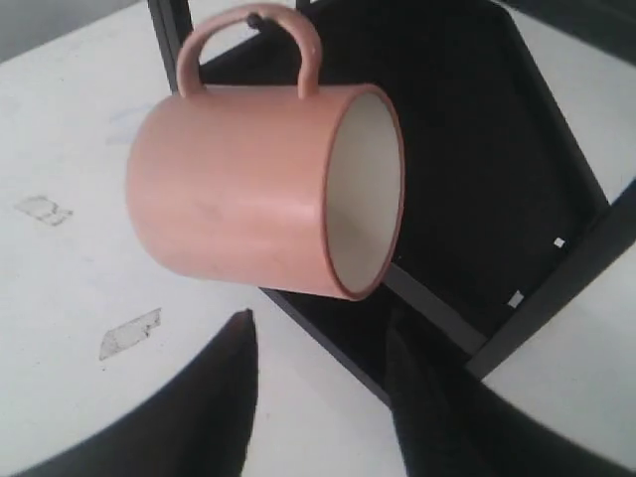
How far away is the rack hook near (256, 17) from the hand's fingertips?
around 10.6 cm
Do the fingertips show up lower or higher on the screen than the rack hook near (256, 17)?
lower
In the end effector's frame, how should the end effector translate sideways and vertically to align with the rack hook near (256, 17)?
left 2.1 cm and up 7.6 cm
